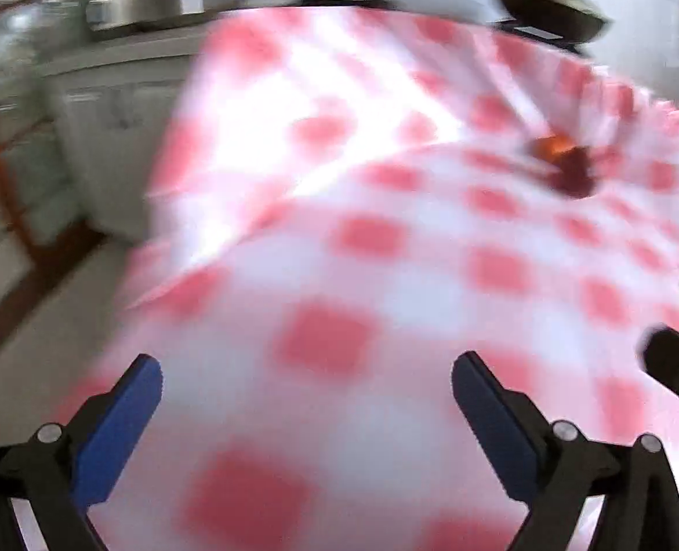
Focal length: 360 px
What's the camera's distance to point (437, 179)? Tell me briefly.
About 38.1 centimetres from the camera.
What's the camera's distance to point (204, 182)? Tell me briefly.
About 24.6 centimetres from the camera.
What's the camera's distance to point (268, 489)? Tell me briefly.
About 15.3 centimetres from the camera.
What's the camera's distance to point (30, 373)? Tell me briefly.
About 82.2 centimetres from the camera.
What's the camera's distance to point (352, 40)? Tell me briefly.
About 37.8 centimetres from the camera.
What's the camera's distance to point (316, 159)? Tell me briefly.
About 33.8 centimetres from the camera.
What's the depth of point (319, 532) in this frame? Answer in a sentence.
I'd say 13.9 centimetres.
